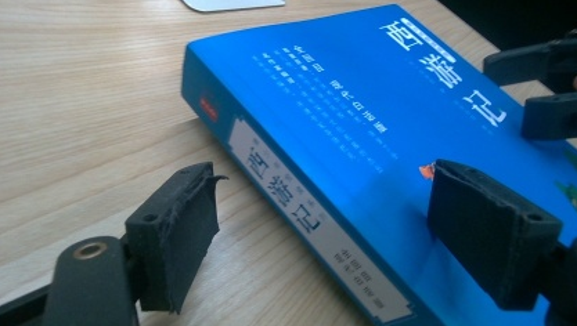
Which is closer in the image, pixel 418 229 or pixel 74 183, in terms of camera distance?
pixel 418 229

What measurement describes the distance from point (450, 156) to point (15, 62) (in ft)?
0.622

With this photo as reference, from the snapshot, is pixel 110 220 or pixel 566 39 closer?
pixel 110 220

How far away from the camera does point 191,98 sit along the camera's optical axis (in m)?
0.125

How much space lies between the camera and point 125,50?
159mm

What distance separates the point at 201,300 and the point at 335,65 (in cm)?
11.3

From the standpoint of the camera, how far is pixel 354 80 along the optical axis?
13.8 centimetres

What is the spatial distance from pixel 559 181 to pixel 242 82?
0.167 meters

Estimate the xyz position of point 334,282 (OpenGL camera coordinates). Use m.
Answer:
(0.019, -0.051, -0.127)

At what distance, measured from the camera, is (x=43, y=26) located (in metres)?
0.148

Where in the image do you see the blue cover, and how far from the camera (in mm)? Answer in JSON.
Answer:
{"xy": [383, 101], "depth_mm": 137}

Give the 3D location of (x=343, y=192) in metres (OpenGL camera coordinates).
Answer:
(0.018, -0.010, -0.098)

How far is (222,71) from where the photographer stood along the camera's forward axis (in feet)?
0.365

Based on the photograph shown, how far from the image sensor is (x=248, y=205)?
0.134 m

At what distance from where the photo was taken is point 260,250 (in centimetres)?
12.4

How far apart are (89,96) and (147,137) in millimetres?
33

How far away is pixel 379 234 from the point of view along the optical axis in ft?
0.308
